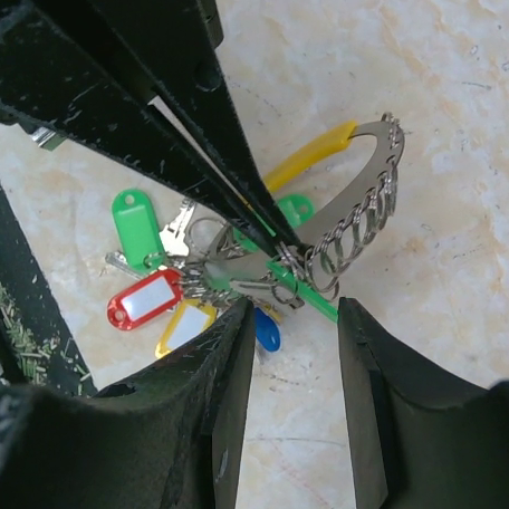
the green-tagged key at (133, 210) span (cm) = 4.8
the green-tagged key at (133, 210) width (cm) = 2.3
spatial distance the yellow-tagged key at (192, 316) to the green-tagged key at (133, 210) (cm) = 7.0
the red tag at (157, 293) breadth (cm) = 2.3
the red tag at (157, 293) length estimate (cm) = 4.7
